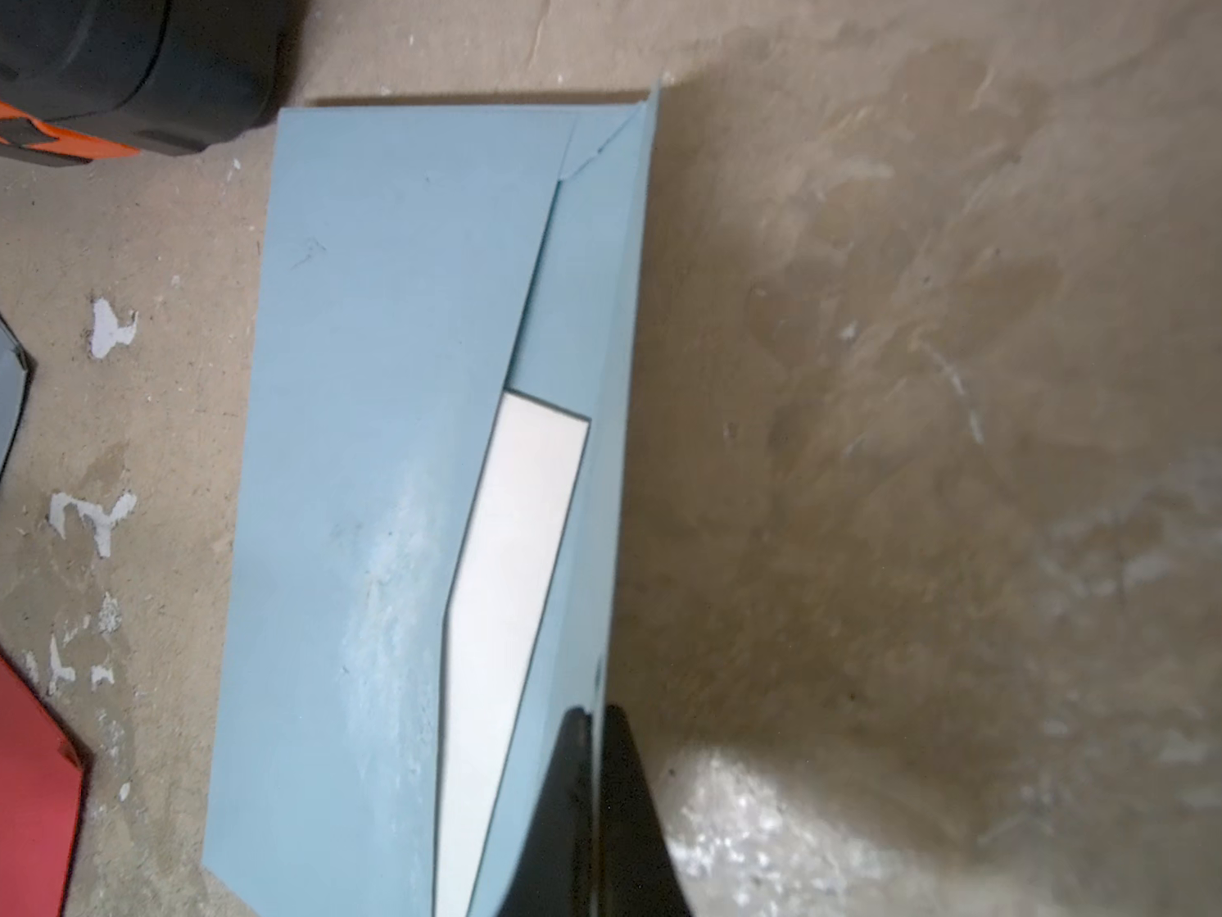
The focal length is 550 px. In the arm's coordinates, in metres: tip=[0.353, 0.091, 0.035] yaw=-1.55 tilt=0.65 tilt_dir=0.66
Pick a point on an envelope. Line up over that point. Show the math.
Envelope: pixel (420, 607)
Going straight down, the gripper lands at: (641, 682)
Gap right in the picture ≈ -0.057 m
Gap up in the picture ≈ 0.009 m
Picture right, in the arm's axes = (cos(yaw), sin(yaw)) = (cos(-1.55), sin(-1.55)) = (0.021, -1.000)
Picture up, in the arm's axes = (-sin(yaw), cos(yaw)) = (1.000, 0.021)
Move = gap right · picture right + gap up · picture up = -0.057 · (0.021, -1.000) + 0.009 · (1.000, 0.021) = (0.008, 0.057) m
Goal = tip + move = (0.353, 0.091) + (0.008, 0.057) = (0.361, 0.148) m
Length of the move = √(0.008² + 0.057²) = 0.058 m
Lined up already (within 0.02 m)? 0.058 ≥ 0.02, so no
